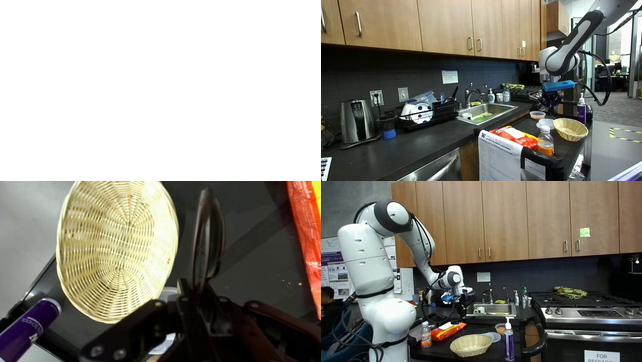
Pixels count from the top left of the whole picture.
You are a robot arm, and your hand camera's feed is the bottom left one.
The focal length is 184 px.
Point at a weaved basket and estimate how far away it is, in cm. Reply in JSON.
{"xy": [118, 243], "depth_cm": 29.9}
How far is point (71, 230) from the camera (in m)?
0.247
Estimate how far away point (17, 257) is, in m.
1.202
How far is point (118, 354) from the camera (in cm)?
8.3
